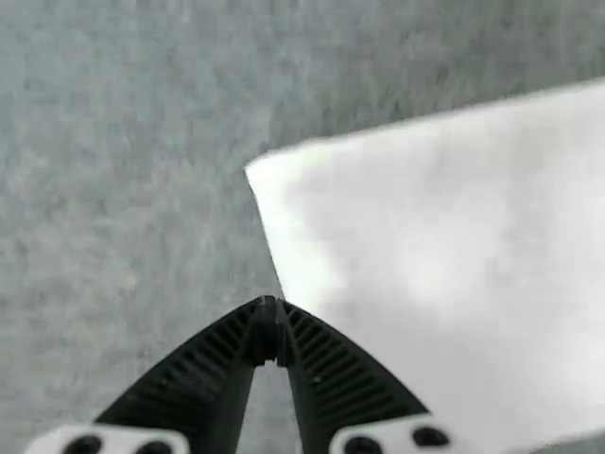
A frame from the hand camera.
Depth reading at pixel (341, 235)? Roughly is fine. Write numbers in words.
eighteen centimetres
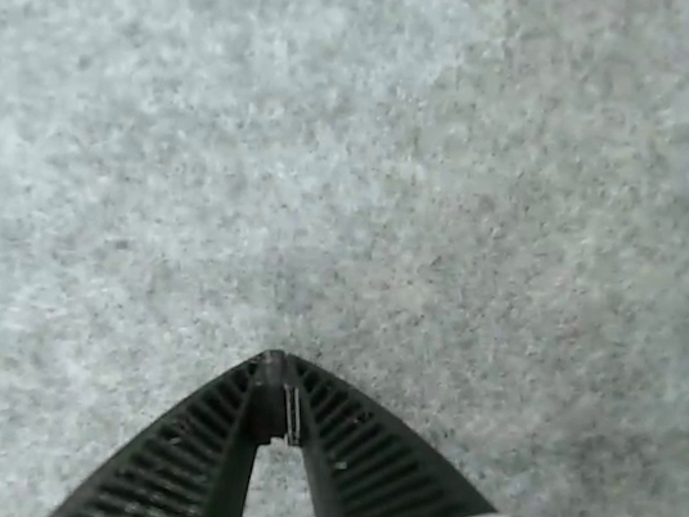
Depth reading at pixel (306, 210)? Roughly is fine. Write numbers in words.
twelve centimetres
